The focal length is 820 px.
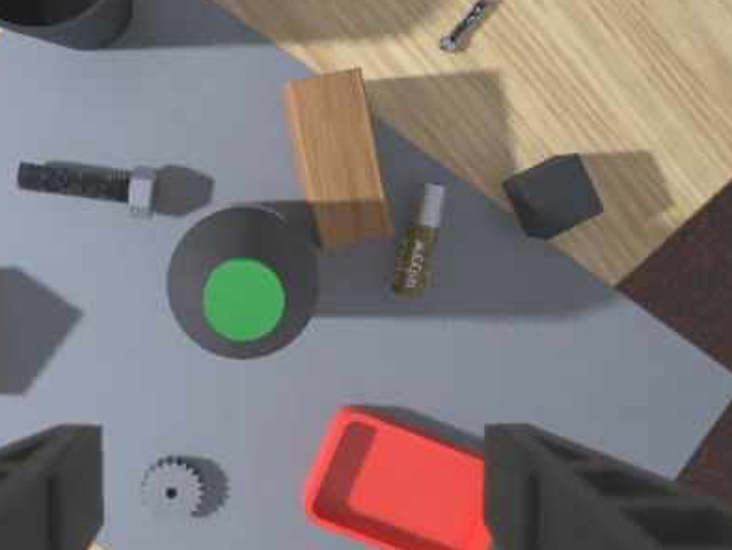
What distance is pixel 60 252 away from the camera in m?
0.45

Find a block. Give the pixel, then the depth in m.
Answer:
(338, 159), 0.413 m

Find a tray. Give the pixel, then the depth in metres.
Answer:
[399, 491], 0.496 metres

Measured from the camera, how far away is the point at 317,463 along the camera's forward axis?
480mm

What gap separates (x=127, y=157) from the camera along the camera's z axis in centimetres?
45.4

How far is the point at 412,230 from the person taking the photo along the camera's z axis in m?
0.47

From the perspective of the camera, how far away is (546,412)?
0.51m

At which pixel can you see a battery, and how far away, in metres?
[420,239], 0.466 metres

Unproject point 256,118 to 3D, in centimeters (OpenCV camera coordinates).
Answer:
(-6.3, -9.0, 46.2)

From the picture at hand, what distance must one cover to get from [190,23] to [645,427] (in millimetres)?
363

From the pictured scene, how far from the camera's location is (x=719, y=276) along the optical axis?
3.946 feet

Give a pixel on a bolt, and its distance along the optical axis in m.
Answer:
[94,185], 0.435 m

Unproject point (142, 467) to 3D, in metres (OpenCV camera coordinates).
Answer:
(-0.131, 0.113, 0.474)

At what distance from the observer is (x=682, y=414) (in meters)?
0.52

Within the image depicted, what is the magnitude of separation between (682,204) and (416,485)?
233 millimetres

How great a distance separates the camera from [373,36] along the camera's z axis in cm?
46.8

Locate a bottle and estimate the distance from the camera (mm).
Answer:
(243, 282), 300 mm

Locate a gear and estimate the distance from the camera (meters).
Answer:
[168,498], 0.467 meters
